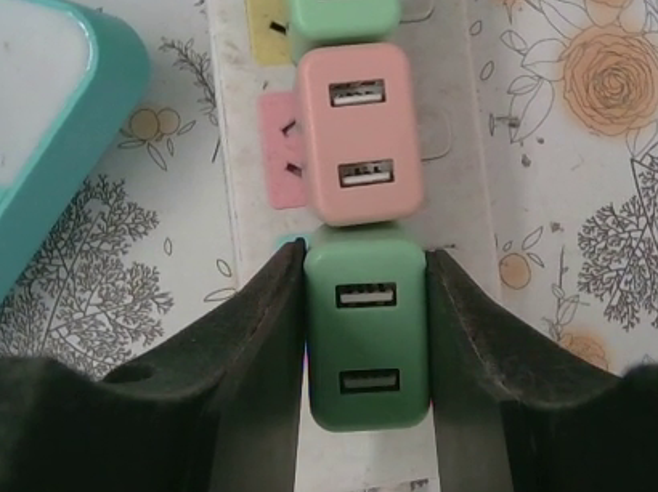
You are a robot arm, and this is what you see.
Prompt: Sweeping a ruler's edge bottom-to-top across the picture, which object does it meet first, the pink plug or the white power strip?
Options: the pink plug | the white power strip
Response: the white power strip

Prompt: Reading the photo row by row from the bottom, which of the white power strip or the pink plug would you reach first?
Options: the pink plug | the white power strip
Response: the white power strip

